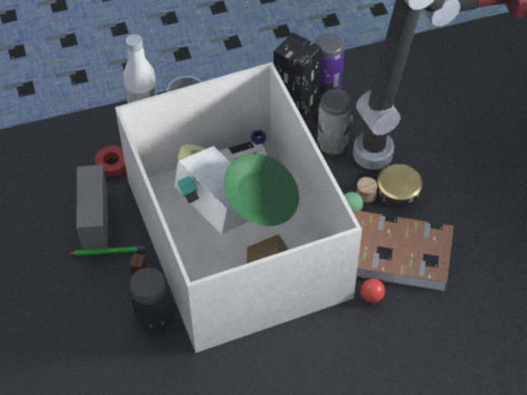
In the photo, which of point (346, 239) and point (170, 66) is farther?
point (170, 66)

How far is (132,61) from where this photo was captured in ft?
6.623

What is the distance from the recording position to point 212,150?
76.19 inches

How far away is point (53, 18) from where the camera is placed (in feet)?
10.915

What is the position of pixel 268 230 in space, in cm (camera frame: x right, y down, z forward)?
(0.9, 6.1, 201.6)

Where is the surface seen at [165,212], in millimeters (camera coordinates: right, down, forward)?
(-187, 29, 2041)

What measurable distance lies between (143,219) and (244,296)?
33.8cm

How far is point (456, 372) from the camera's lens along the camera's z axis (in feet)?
6.048

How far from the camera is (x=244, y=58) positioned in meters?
3.222

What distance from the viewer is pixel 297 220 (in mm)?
2028

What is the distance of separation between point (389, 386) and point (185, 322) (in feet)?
1.211

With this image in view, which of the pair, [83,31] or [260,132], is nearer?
[260,132]

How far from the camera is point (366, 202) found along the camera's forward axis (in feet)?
6.740

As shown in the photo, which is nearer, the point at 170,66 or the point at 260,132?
the point at 260,132

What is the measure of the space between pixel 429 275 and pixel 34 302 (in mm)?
709

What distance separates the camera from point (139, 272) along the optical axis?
1840 mm

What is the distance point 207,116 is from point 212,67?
1.210 m
